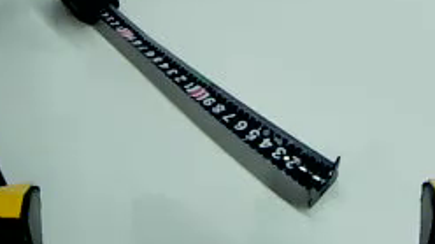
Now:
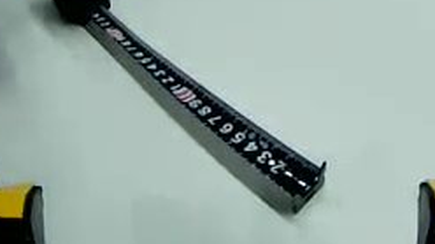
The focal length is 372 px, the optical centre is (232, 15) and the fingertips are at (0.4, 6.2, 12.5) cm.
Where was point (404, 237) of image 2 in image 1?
[407, 237]
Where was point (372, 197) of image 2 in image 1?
[382, 192]
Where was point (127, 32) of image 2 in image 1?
[137, 31]
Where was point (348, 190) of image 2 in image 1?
[356, 188]
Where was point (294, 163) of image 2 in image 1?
[309, 158]
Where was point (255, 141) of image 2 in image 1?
[269, 137]
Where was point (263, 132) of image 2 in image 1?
[278, 129]
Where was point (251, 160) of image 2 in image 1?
[266, 156]
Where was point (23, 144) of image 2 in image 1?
[29, 142]
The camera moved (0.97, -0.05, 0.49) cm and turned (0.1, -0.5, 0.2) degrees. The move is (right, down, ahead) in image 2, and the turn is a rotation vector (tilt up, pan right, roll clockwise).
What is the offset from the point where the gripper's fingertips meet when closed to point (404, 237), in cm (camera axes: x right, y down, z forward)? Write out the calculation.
In image 1: (407, 237)
Lens distortion: too large to triangulate
Depth: about 14.7 cm
Right of the camera: about 8.6 cm
Down from the camera: about 11.1 cm
From the fingertips = (right, down, depth) - fingertips = (8.6, 11.1, 14.7) - (0.4, 6.2, 12.5) = (8.2, 4.9, 2.2) cm
Between the fingers? no
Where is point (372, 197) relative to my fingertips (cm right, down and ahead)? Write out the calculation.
In image 1: (382, 192)
Lens distortion: too large to triangulate
Depth: about 16.9 cm
Right of the camera: about 7.4 cm
Down from the camera: about 9.6 cm
From the fingertips = (right, down, depth) - fingertips = (7.4, 9.6, 16.9) - (0.4, 6.2, 12.5) = (7.0, 3.4, 4.4) cm
Between the fingers? no
